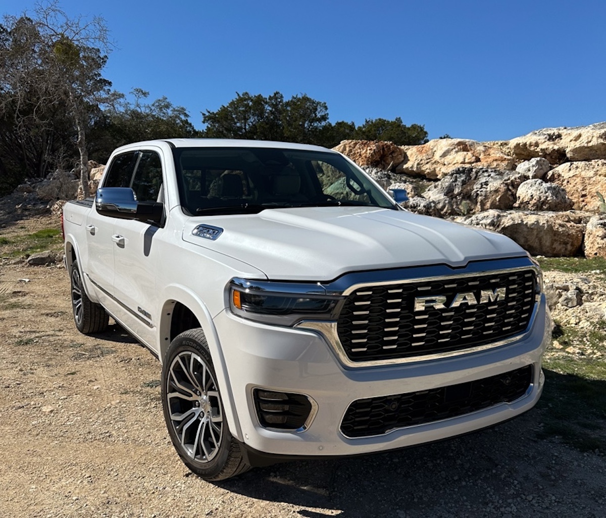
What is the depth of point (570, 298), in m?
5.95
